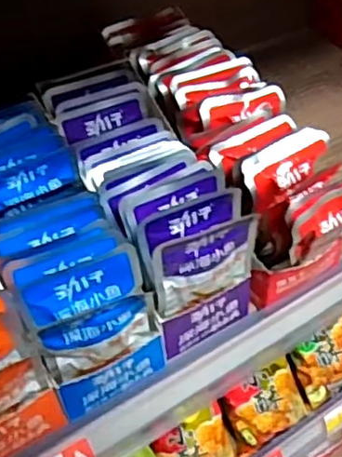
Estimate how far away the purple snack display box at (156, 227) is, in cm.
45.1
